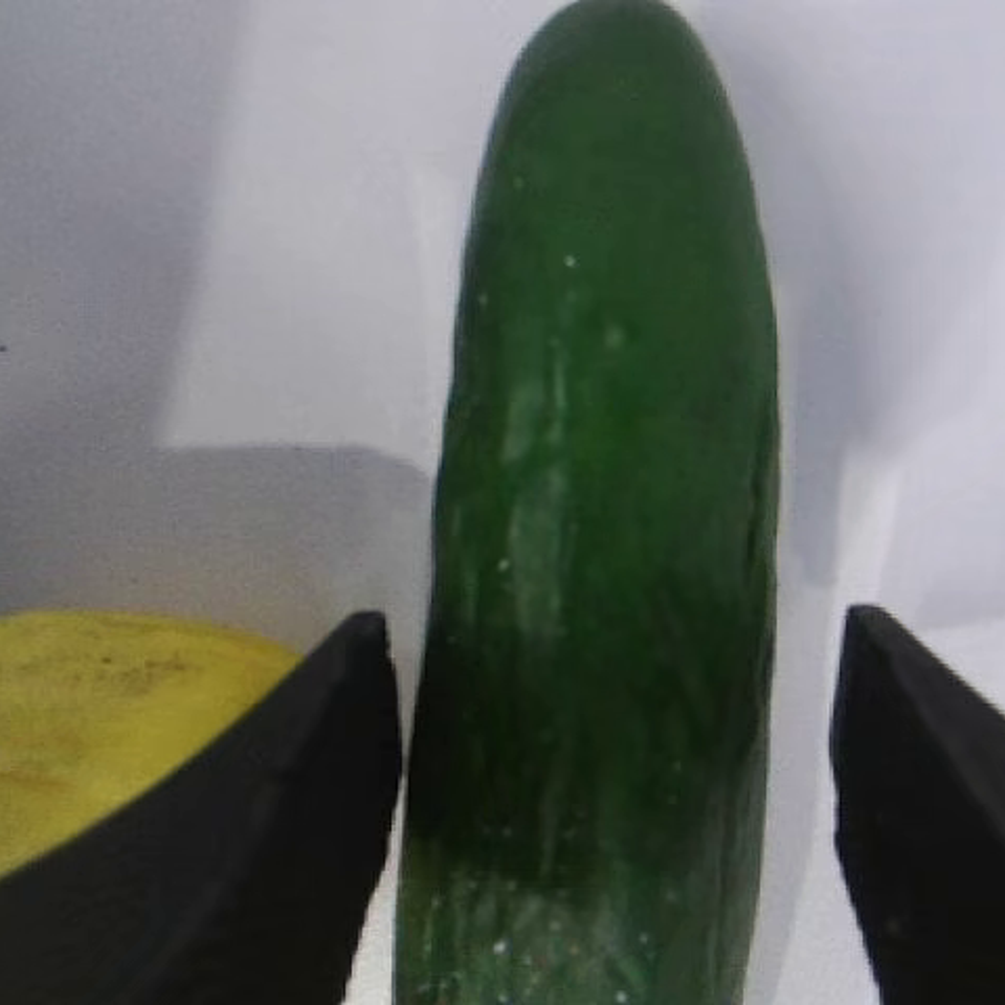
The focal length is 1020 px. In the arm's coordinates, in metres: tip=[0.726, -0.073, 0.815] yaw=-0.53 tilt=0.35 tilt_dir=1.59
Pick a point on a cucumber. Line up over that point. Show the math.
Cucumber: pixel (597, 524)
Spot straight below the gripper: (608, 679)
Gap right in the image: about 0.002 m
Gap up in the image: about 0.022 m
Image right, in the arm's axes = (cos(yaw), sin(yaw)) = (cos(-0.53), sin(-0.53)) = (0.863, -0.506)
Image up, in the arm's axes = (-sin(yaw), cos(yaw)) = (0.506, 0.863)
Move = gap right * image right + gap up * image up = 0.002 * (0.863, -0.506) + 0.022 * (0.506, 0.863) = (0.013, 0.018) m
New position = tip + move = (0.726, -0.073) + (0.013, 0.018) = (0.739, -0.055) m
Distance to move = sqrt(0.013^2 + 0.018^2) = 0.022 m
Lined up already (within 0.02 m)? 0.022 >= 0.02, so no
